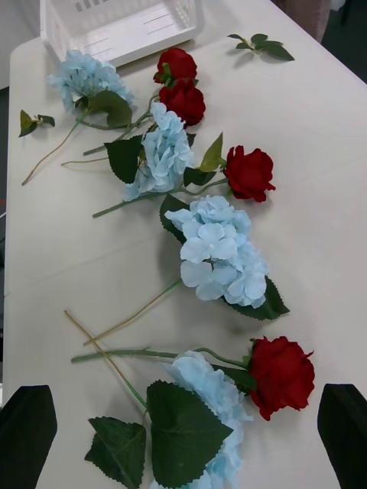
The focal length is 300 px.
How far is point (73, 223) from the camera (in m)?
0.538
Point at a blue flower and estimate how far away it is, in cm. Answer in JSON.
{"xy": [218, 247], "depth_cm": 34.8}
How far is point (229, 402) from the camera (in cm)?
29.5
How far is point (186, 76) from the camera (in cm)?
61.9
